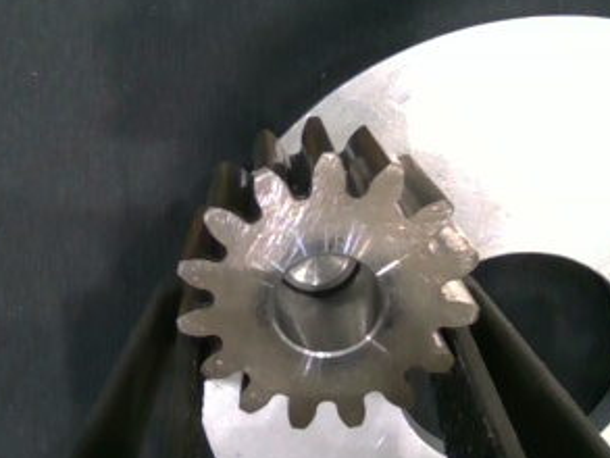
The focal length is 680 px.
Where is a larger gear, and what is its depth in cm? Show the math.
Pixel: (334, 288)
Endpoints: (244, 408), (414, 166)
Apparent size = sqrt((414 - 244)**2 + (408 - 166)**2) = 296 px
Real size ~ 4.3 cm
Distance = focal length * real size / apparent size = 680 * 4.3 / 296 = 9.9 cm
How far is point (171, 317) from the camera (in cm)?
10.7
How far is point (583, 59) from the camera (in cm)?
11.6
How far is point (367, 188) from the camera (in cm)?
8.9
